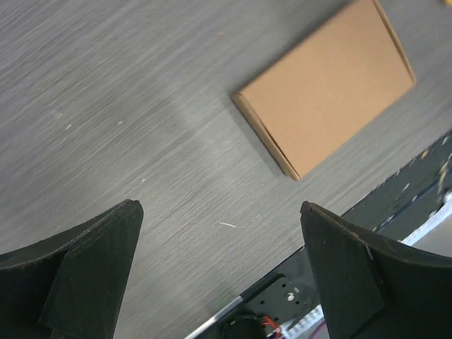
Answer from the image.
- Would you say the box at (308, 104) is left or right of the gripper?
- Right
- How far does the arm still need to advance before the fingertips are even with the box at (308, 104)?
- 188 mm
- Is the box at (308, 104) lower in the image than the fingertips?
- No
